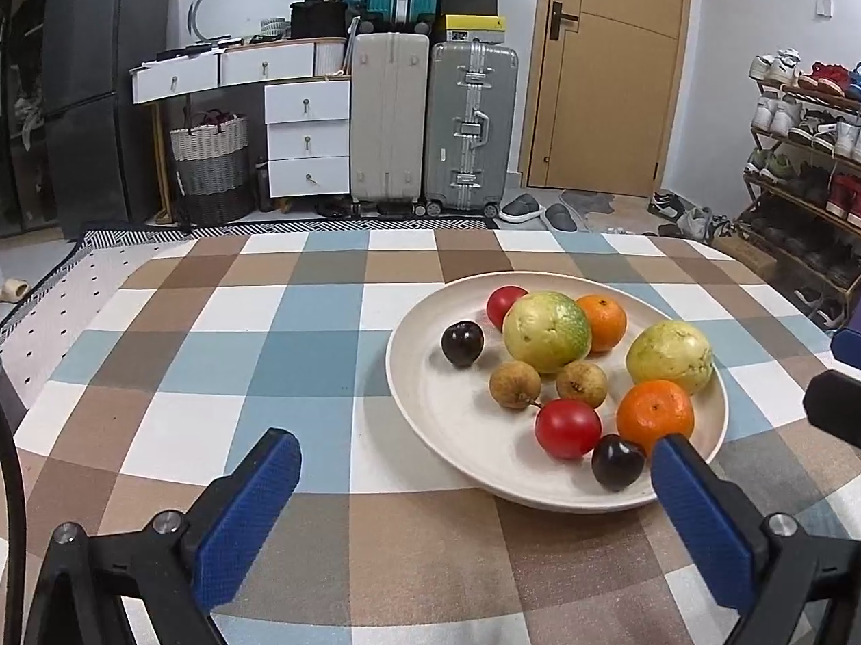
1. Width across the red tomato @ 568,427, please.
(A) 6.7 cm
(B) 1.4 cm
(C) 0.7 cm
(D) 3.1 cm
D
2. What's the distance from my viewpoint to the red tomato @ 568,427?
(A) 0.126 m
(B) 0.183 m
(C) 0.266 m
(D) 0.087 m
B
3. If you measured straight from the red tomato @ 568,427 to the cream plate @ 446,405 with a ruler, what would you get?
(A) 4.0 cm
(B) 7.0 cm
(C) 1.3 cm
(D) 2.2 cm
B
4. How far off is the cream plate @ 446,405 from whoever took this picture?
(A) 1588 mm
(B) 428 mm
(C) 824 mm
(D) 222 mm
D
